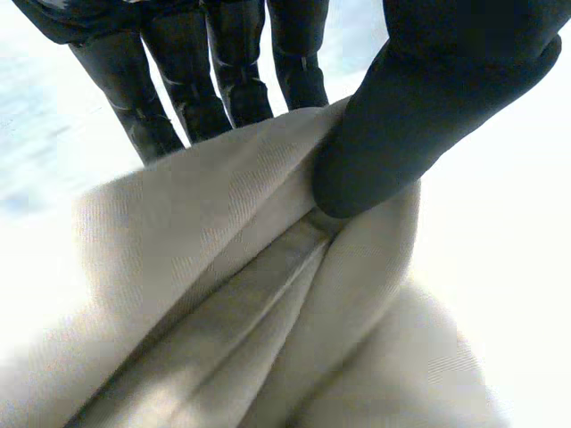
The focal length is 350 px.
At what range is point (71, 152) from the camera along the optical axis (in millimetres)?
558

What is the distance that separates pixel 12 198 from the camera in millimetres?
508

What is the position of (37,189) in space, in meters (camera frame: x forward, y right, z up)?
(0.528, -0.378, 0.042)

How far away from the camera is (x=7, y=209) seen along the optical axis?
19.82 inches

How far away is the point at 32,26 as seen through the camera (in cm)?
52.0

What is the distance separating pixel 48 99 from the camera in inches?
21.06

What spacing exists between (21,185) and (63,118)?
12.1cm

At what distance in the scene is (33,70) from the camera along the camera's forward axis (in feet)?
1.710

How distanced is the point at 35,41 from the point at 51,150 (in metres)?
0.162

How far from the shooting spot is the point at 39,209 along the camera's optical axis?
0.532 m

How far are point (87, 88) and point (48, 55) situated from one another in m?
0.066

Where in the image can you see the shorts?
(268, 294)

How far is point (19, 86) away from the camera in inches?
20.07

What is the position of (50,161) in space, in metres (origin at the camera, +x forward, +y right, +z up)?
(0.539, -0.366, 0.086)
